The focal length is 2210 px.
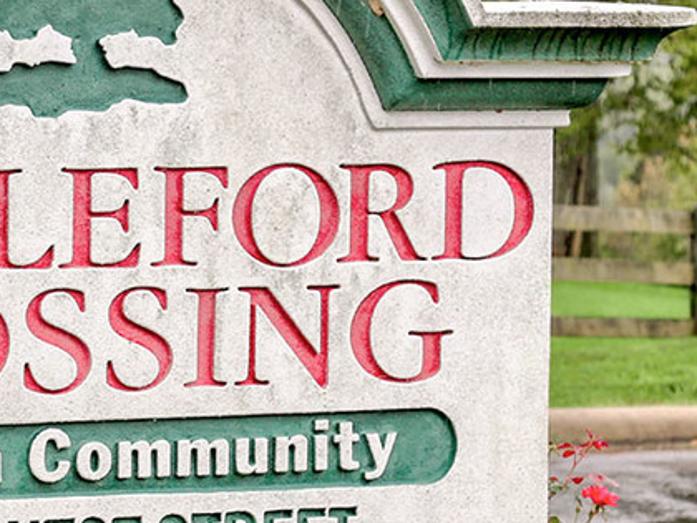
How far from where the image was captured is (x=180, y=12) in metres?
4.20

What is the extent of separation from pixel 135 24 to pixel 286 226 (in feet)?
1.62

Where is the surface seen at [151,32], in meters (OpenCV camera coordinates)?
(-0.37, -0.44, 4.19)

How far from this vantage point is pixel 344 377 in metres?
4.37

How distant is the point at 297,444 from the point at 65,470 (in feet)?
1.53

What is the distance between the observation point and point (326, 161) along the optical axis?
4.33m

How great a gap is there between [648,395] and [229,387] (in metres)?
9.62

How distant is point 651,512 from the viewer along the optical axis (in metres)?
10.8

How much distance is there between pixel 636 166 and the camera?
35.0 m

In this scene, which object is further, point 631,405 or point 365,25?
point 631,405

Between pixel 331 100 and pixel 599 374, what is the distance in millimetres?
10223

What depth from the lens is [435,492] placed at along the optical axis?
4444 millimetres

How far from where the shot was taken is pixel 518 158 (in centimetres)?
448

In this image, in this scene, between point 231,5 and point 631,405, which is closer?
point 231,5

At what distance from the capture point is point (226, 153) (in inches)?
167

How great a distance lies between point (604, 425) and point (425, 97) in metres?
8.70

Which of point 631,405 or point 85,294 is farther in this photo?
point 631,405

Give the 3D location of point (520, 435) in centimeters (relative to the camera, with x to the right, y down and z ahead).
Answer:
(35, 35, 451)

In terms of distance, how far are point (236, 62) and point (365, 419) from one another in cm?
76

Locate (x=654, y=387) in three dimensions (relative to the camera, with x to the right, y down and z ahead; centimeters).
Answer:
(190, 79, 1391)

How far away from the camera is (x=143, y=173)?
4.20 metres
